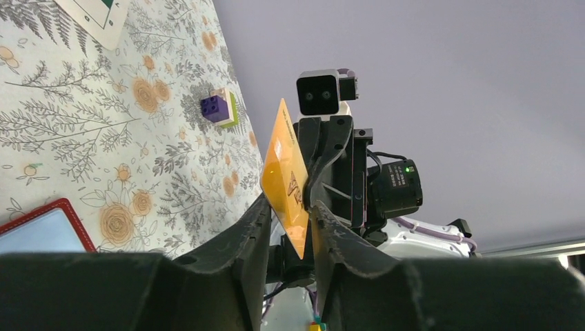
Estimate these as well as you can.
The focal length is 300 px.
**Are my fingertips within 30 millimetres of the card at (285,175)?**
yes

